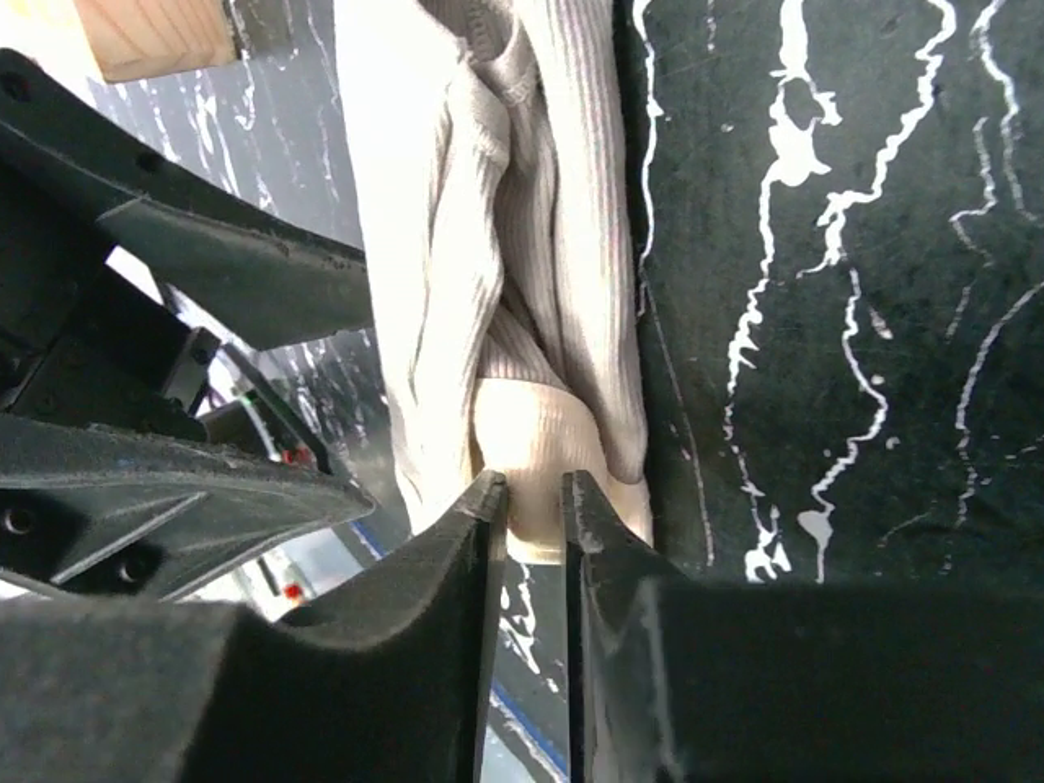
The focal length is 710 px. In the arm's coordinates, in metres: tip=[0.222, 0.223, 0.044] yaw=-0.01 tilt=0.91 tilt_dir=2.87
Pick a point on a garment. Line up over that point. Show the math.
Garment: pixel (477, 77)
Going straight down, the gripper lands at: (595, 445)
Error right in the image: about -0.027 m
Error up in the image: about 0.074 m
Image right, in the arm's axes = (cos(yaw), sin(yaw)) = (cos(-0.01), sin(-0.01)) = (1.000, -0.010)
Image up, in the arm's axes = (-sin(yaw), cos(yaw)) = (0.010, 1.000)
Move = error right * image right + error up * image up = -0.027 * (1.000, -0.010) + 0.074 * (0.010, 1.000) = (-0.026, 0.074) m
New position = tip + move = (0.222, 0.223) + (-0.026, 0.074) = (0.196, 0.297) m
Length of the move = sqrt((-0.026)^2 + 0.074^2) = 0.078 m
Lined up already (within 0.02 m)? 0.078 >= 0.02, so no
